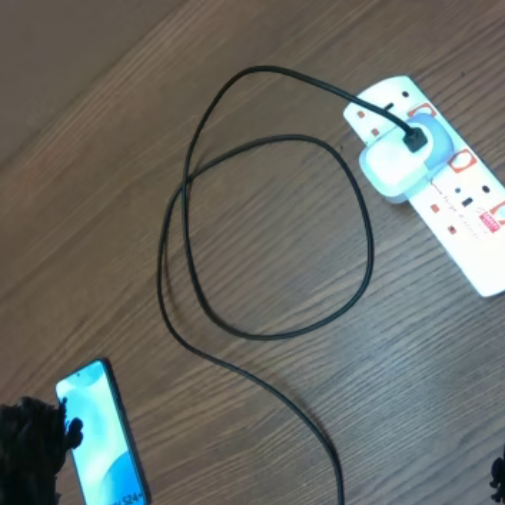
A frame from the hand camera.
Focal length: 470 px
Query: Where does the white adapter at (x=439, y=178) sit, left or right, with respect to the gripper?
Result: Looks like right.
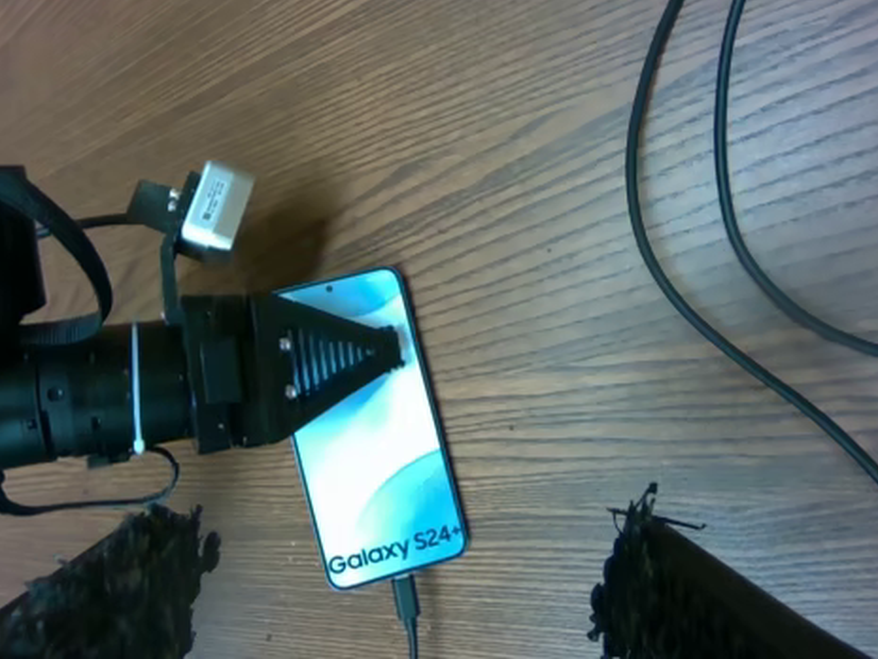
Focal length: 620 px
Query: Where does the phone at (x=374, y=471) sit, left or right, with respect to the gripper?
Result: Looks like left.
